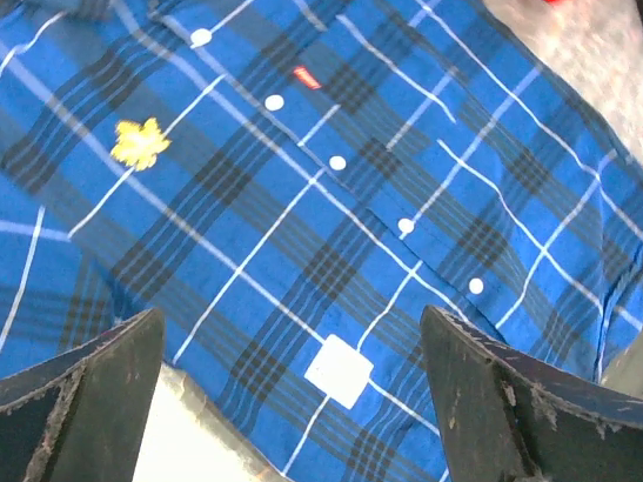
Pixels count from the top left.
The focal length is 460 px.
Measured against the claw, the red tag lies right.
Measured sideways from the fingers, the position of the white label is 4 cm right.
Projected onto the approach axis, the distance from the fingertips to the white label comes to 10 cm.
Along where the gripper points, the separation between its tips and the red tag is 32 cm.
